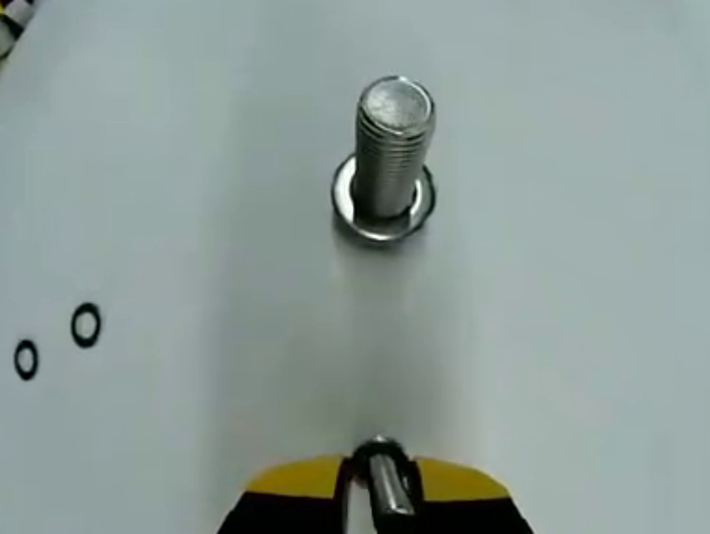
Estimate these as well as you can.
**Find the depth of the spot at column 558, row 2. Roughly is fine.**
7 inches

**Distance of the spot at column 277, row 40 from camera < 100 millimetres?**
No

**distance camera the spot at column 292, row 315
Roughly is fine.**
5 inches

